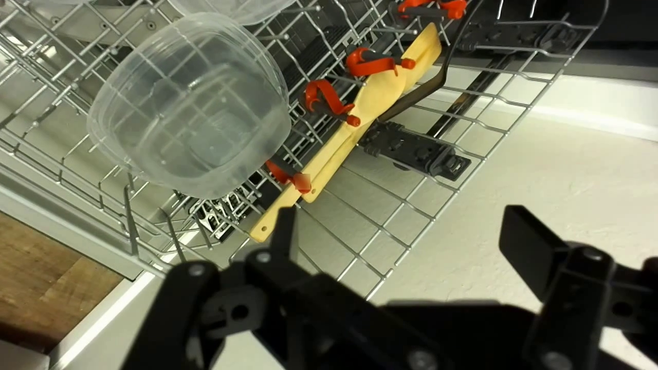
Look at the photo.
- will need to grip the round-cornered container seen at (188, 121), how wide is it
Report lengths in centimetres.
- 16.6 centimeters
